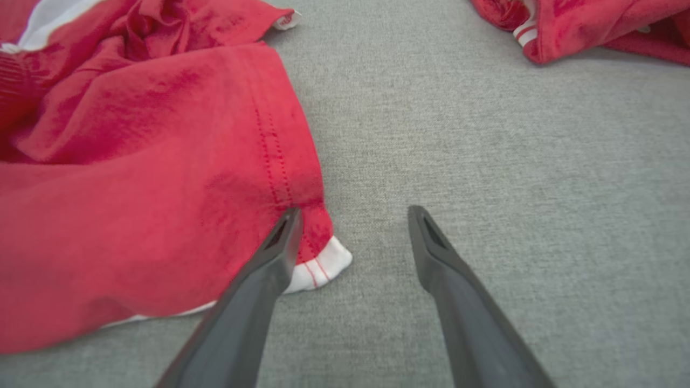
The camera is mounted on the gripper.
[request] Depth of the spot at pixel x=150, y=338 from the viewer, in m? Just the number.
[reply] 0.096
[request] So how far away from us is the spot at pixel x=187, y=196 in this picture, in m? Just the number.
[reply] 0.096
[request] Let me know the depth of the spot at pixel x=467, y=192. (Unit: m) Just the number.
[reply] 0.117
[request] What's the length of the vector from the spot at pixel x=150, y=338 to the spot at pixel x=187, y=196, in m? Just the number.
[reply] 0.055
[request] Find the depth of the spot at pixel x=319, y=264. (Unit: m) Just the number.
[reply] 0.101
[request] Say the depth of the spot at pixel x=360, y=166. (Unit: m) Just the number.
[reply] 0.127
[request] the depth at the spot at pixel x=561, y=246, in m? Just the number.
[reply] 0.103
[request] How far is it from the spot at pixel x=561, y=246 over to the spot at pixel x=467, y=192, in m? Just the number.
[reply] 0.041
